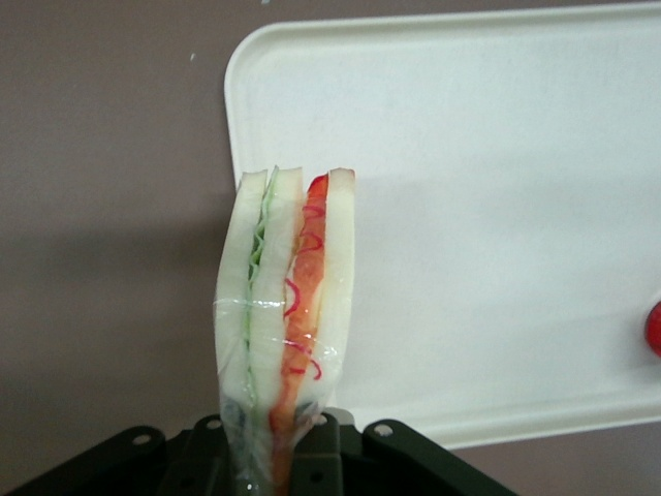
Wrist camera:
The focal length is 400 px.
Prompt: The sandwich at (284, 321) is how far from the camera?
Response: 113 millimeters.

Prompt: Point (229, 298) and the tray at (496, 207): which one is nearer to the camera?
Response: Point (229, 298).

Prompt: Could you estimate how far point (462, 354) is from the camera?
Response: 261 millimeters.

